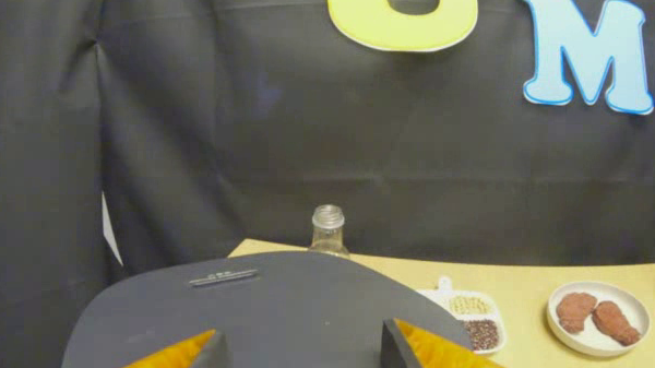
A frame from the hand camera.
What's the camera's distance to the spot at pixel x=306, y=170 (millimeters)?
725

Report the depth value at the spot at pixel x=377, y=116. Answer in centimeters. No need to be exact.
68

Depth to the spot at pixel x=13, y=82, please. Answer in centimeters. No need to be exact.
45

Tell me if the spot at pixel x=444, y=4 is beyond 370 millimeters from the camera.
Yep.

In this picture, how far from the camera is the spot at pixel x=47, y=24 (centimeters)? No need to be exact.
49

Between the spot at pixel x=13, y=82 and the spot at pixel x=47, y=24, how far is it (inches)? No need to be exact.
7

